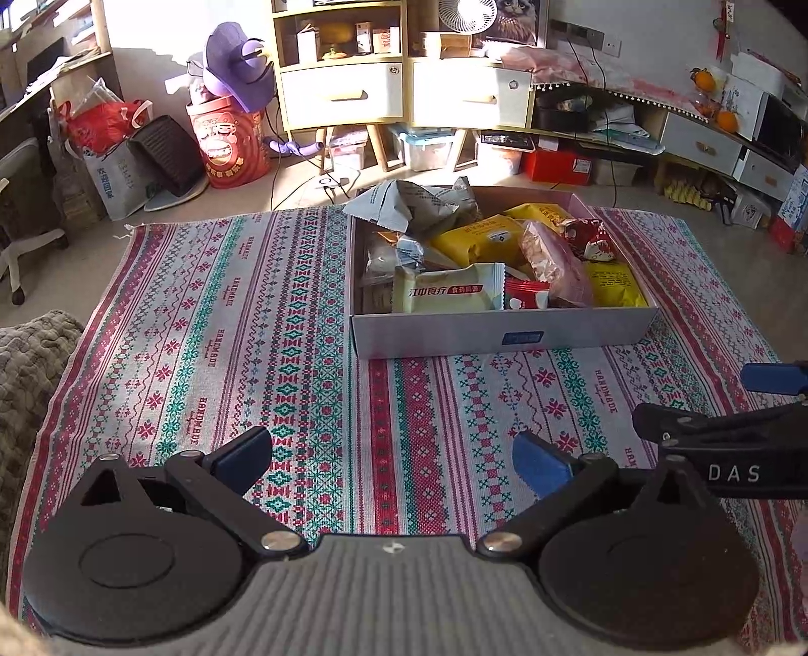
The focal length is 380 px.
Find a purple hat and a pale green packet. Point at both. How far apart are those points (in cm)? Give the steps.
Purple hat: pixel (225, 63), depth ~ 82.1 cm
Pale green packet: pixel (447, 295), depth ~ 27.6 cm
Offset across the image ~ 99.1 cm
Depth offset = 82.1 - 27.6 = 54.5 cm
Total distance = sqrt(offset across the image**2 + depth offset**2) = sqrt(99.1**2 + 54.5**2) = 113.1 cm
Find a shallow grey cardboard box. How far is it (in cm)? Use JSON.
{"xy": [500, 336], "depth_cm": 26.7}
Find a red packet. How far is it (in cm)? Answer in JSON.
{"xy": [591, 240], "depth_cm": 27.8}
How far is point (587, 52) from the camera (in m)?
0.86
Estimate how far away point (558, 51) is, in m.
0.94
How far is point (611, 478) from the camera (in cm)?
8.0
